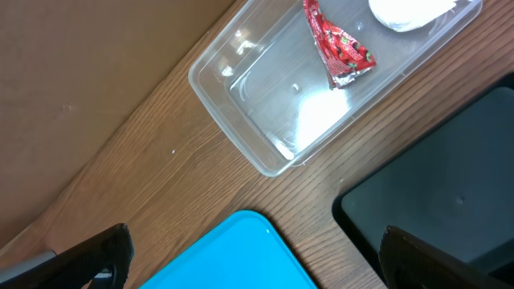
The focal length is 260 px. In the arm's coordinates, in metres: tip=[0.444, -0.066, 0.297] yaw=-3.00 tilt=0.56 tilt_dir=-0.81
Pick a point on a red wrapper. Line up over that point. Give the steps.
Red wrapper: at (337, 48)
Spot straight below the gripper: (327, 170)
Offset right in the picture ≈ 0.016 m
Offset up in the picture ≈ 0.175 m
Picture right, in the arm's axes = (cos(yaw), sin(yaw)) = (cos(-3.00), sin(-3.00)) = (-0.990, -0.141)
Picture up, in the arm's axes = (-sin(yaw), cos(yaw)) = (0.141, -0.990)
Move = offset right × picture right + offset up × picture up = 0.016 × (-0.990, -0.141) + 0.175 × (0.141, -0.990) = (0.009, -0.176) m
Goal = tip + move = (0.444, -0.066) + (0.009, -0.176) = (0.453, -0.242) m
Length of the move = √(0.009² + (-0.176)²) = 0.176 m
Lined up before moving (within 0.02 m)? 0.176 ≥ 0.02, so no
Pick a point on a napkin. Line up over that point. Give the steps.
Napkin: at (409, 12)
Spot straight below the gripper: (327, 170)
Offset right in the picture ≈ 0.104 m
Offset up in the picture ≈ 0.205 m
Picture right, in the arm's axes = (cos(yaw), sin(yaw)) = (cos(-3.00), sin(-3.00)) = (-0.990, -0.141)
Picture up, in the arm's axes = (-sin(yaw), cos(yaw)) = (0.141, -0.990)
Move = offset right × picture right + offset up × picture up = 0.104 × (-0.990, -0.141) + 0.205 × (0.141, -0.990) = (-0.074, -0.218) m
Goal = tip + move = (0.444, -0.066) + (-0.074, -0.218) = (0.370, -0.284) m
Length of the move = √((-0.074)² + (-0.218)²) = 0.230 m
Lined up before moving (within 0.02 m)? 0.230 ≥ 0.02, so no
